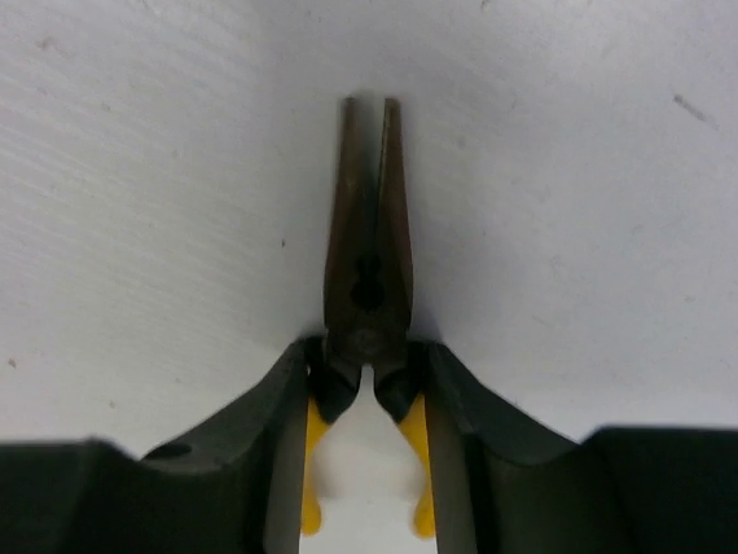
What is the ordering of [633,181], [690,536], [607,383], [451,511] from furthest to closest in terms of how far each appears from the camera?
1. [607,383]
2. [633,181]
3. [451,511]
4. [690,536]

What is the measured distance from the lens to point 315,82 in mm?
100

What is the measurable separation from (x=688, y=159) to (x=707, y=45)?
24 millimetres

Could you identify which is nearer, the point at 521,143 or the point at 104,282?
the point at 521,143

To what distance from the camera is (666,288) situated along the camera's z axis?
13.3cm

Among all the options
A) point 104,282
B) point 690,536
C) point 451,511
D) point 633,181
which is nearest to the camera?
point 690,536

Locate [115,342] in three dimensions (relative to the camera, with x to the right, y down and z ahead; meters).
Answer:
(-0.074, 0.019, 0.149)

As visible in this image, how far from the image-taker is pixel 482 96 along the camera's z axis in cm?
10.1

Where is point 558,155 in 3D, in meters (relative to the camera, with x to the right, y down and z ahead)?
(0.041, -0.026, 0.109)

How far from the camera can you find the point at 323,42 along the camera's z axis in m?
0.10

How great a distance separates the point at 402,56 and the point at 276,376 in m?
0.07

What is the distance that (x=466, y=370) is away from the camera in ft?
0.38

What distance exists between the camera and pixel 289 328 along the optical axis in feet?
0.47

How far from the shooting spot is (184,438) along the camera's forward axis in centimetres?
8.0

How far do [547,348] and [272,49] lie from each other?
0.356ft

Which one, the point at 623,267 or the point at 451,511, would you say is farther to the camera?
the point at 623,267

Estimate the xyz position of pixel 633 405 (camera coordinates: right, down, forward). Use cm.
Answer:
(8.7, 4.2, 16.5)

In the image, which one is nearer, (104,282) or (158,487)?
(158,487)

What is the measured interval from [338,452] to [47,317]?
10.4 centimetres

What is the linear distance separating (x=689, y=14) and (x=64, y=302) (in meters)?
0.16

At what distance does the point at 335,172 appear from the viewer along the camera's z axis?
112 mm

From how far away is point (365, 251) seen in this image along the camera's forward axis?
0.371 feet

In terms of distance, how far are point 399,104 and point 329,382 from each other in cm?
7.3
